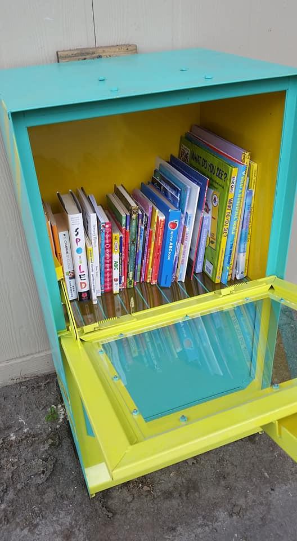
Q1. How long is the orange book at column 157, row 247 please?
(1) 0.15 metres
(2) 0.46 metres
(3) 0.32 metres
(4) 0.22 metres
A1. (1) 0.15 metres

Q2. length the thick board book at column 213, row 201 please
(1) 0.54 metres
(2) 0.28 metres
A2. (2) 0.28 metres

Q3. Estimate depth: the yellow book at column 251, row 187.
(1) 2.77 metres
(2) 1.28 metres
A3. (2) 1.28 metres

Q4. How long would a straight line from the orange book at column 157, row 247 to the thick board book at column 213, row 201 be?
(1) 0.15 metres
(2) 0.26 metres
A4. (1) 0.15 metres

